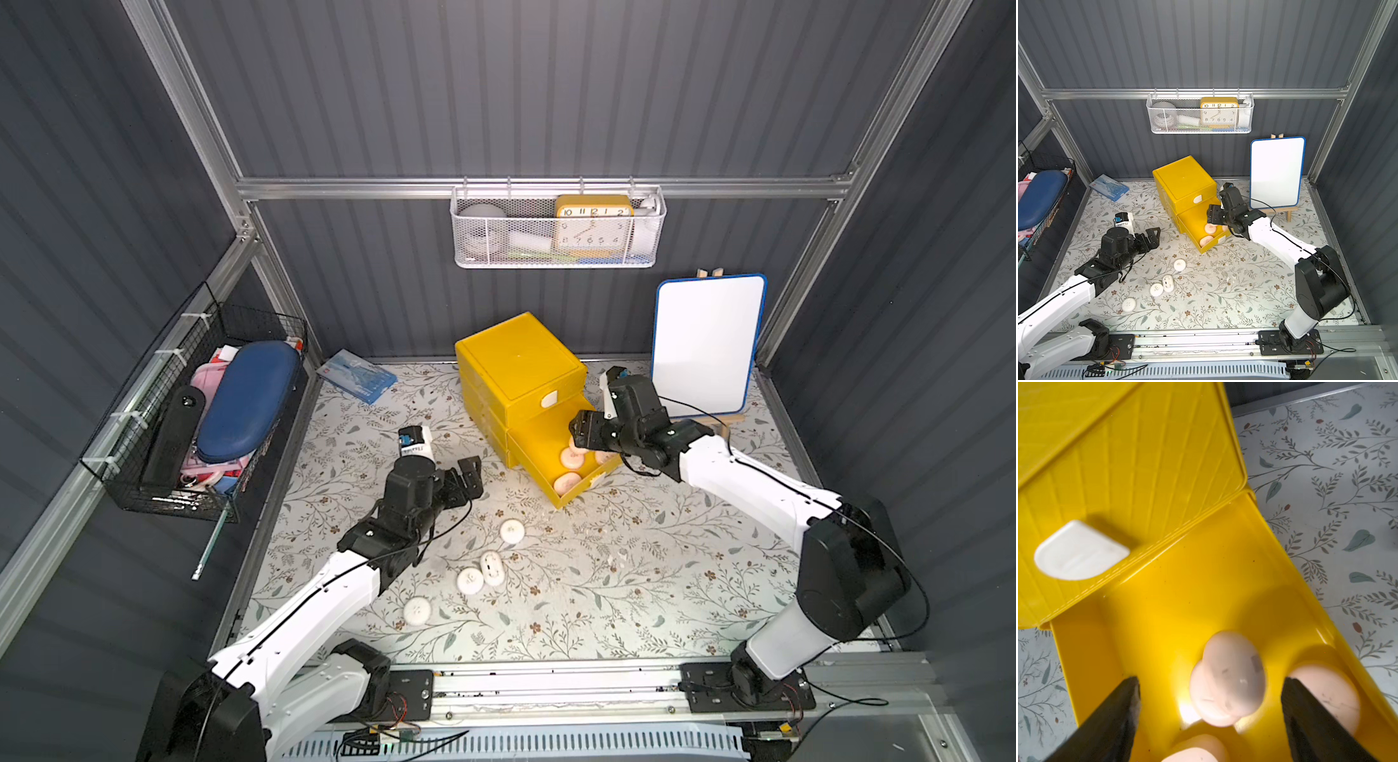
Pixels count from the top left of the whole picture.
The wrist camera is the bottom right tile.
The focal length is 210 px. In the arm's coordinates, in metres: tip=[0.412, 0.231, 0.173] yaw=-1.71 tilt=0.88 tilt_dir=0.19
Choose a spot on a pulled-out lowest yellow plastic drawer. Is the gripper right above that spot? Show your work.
Pulled-out lowest yellow plastic drawer: at (1164, 606)
Going straight down, the gripper lands at: (1267, 667)
Error right in the picture ≈ -0.079 m
Error up in the picture ≈ 0.054 m
Picture right, in the arm's axes = (cos(yaw), sin(yaw)) = (cos(-1.71), sin(-1.71)) = (-0.139, -0.990)
Picture up, in the arm's axes = (-sin(yaw), cos(yaw)) = (0.990, -0.139)
Move = error right * picture right + error up * picture up = -0.079 * (-0.139, -0.990) + 0.054 * (0.990, -0.139) = (0.064, 0.071) m
New position = tip + move = (0.412, 0.231) + (0.064, 0.071) = (0.476, 0.302) m
Length of the move = sqrt(0.064^2 + 0.071^2) = 0.096 m
Lined up (within 0.02 m)? 0.096 >= 0.02, so no
